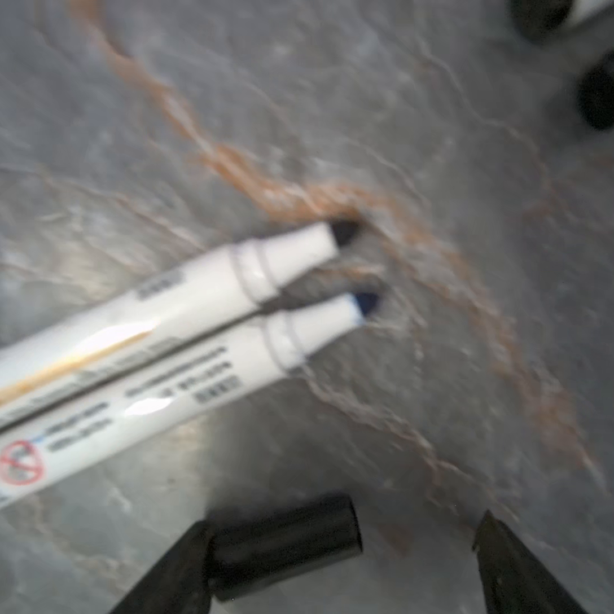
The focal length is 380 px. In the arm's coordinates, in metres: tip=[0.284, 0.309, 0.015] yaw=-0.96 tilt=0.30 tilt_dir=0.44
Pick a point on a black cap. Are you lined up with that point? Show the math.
Black cap: pixel (284, 545)
Spot straight below the gripper: (344, 543)
Offset right in the image ≈ -0.015 m
Offset up in the image ≈ 0.002 m
Image right, in the arm's axes = (cos(yaw), sin(yaw)) = (cos(-0.96), sin(-0.96)) = (0.574, -0.819)
Image up, in the arm's axes = (-sin(yaw), cos(yaw)) = (0.819, 0.574)
Move = offset right * image right + offset up * image up = -0.015 * (0.574, -0.819) + 0.002 * (0.819, 0.574) = (-0.007, 0.013) m
Goal = tip + move = (0.284, 0.309) + (-0.007, 0.013) = (0.277, 0.322) m
Length of the move = sqrt((-0.007)^2 + 0.013^2) = 0.015 m
Lined up (within 0.02 m)? 0.015 < 0.02, so yes
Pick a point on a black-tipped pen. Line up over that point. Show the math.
Black-tipped pen: pixel (151, 305)
Spot straight below the gripper: (344, 543)
Offset right in the image ≈ -0.037 m
Offset up in the image ≈ 0.057 m
Image right, in the arm's axes = (cos(yaw), sin(yaw)) = (cos(-0.96), sin(-0.96)) = (0.574, -0.819)
Image up, in the arm's axes = (-sin(yaw), cos(yaw)) = (0.819, 0.574)
Move = offset right * image right + offset up * image up = -0.037 * (0.574, -0.819) + 0.057 * (0.819, 0.574) = (0.025, 0.063) m
Goal = tip + move = (0.284, 0.309) + (0.025, 0.063) = (0.309, 0.372) m
Length of the move = sqrt(0.025^2 + 0.063^2) = 0.068 m
Lined up before moving (within 0.02 m)? 0.068 >= 0.02, so no
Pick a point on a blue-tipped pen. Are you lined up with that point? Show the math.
Blue-tipped pen: pixel (151, 398)
Spot straight below the gripper: (344, 543)
Offset right in the image ≈ -0.039 m
Offset up in the image ≈ 0.040 m
Image right, in the arm's axes = (cos(yaw), sin(yaw)) = (cos(-0.96), sin(-0.96)) = (0.574, -0.819)
Image up, in the arm's axes = (-sin(yaw), cos(yaw)) = (0.819, 0.574)
Move = offset right * image right + offset up * image up = -0.039 * (0.574, -0.819) + 0.040 * (0.819, 0.574) = (0.010, 0.055) m
Goal = tip + move = (0.284, 0.309) + (0.010, 0.055) = (0.294, 0.364) m
Length of the move = sqrt(0.010^2 + 0.055^2) = 0.056 m
Lined up (within 0.02 m)? 0.056 >= 0.02, so no
